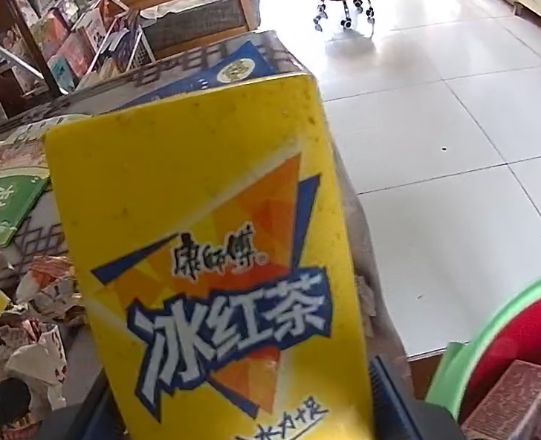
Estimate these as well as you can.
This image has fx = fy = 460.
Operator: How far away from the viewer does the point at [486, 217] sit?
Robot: around 129.9 centimeters
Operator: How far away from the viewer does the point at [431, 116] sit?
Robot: around 170.1 centimeters
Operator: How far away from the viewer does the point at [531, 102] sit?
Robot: around 164.0 centimeters
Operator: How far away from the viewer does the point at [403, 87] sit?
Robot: around 188.2 centimeters
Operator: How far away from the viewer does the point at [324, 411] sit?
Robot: around 9.4 centimeters
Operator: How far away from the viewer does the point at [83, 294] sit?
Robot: around 8.3 centimeters
